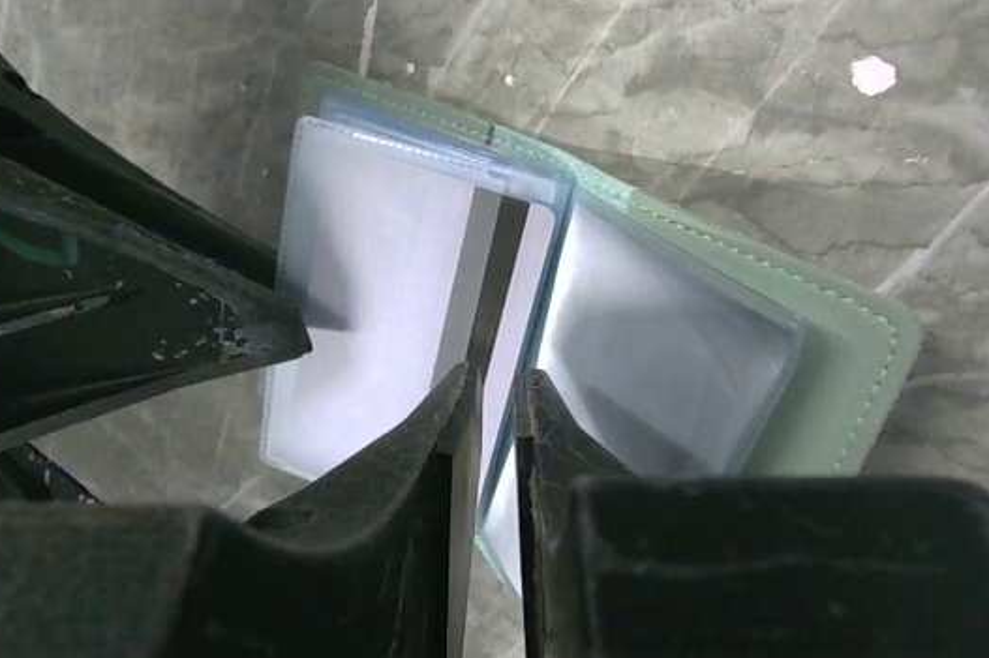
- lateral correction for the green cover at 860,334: Right.
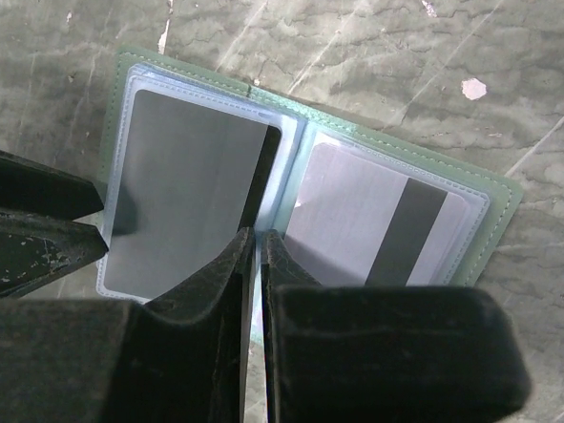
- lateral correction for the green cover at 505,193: Right.
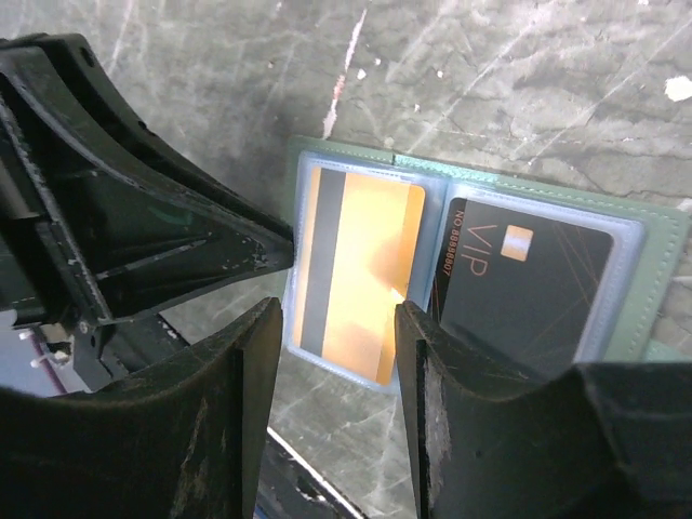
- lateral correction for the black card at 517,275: Right.
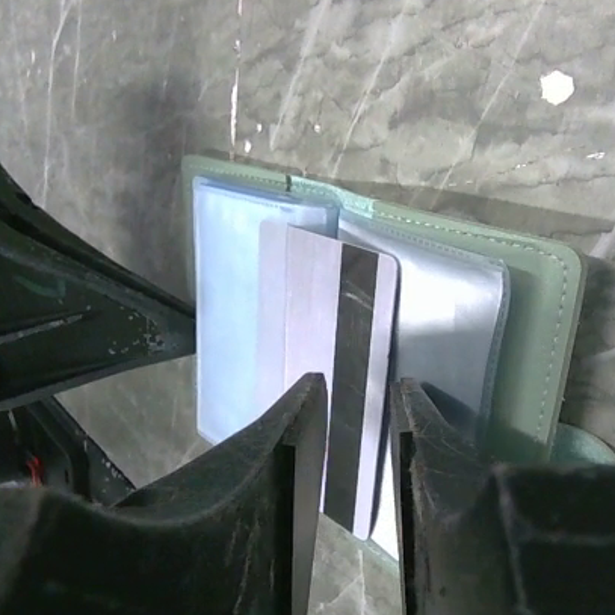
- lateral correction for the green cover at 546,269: Right.
